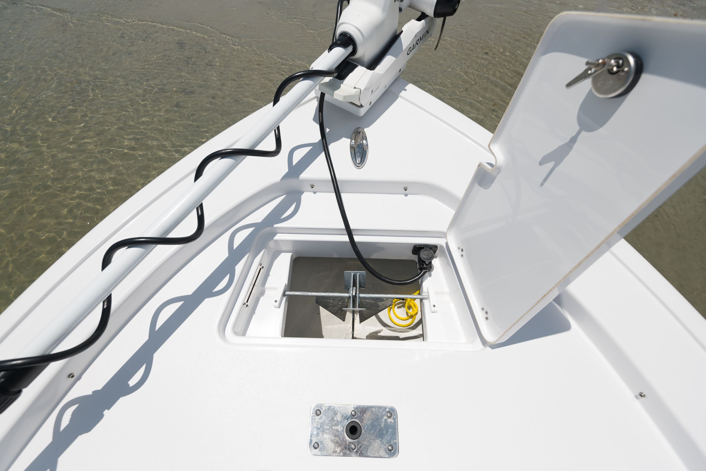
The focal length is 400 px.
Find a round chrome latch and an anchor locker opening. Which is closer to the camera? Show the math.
Round chrome latch: pixel (617, 75), depth ≈ 55.2 cm
Anchor locker opening: pixel (349, 294), depth ≈ 100.6 cm
Comparison: 55.2 < 100.6
Closer to the camera: round chrome latch
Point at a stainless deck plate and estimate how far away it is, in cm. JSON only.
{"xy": [369, 434], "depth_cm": 75.5}
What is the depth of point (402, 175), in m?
1.096
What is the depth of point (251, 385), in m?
0.793
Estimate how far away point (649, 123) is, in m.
0.533
